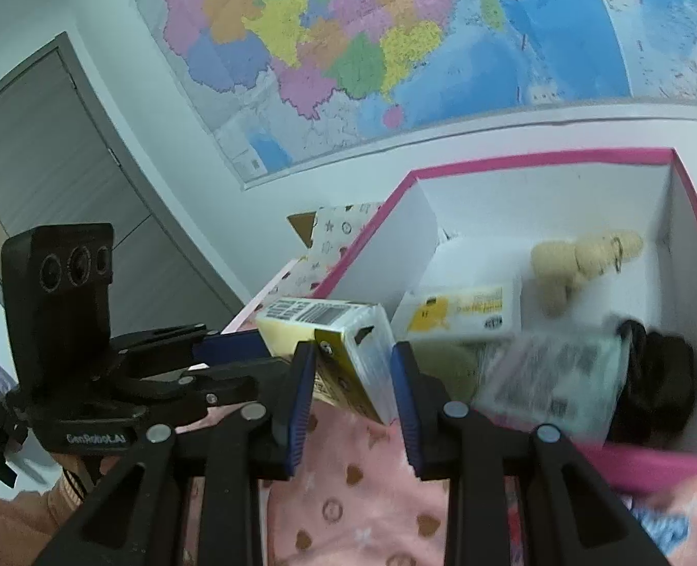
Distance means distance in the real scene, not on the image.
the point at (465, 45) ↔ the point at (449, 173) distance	14 centimeters
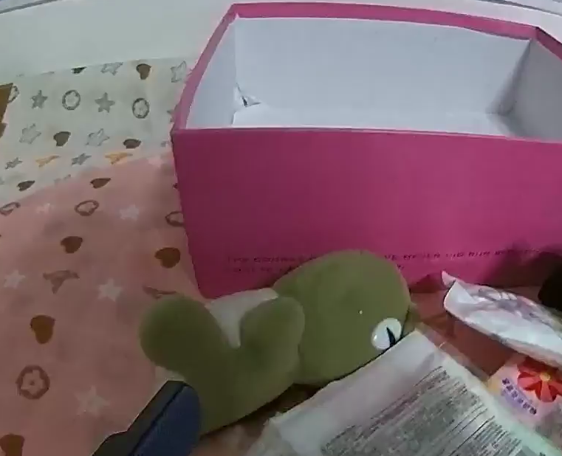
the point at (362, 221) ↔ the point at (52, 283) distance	20 centimeters
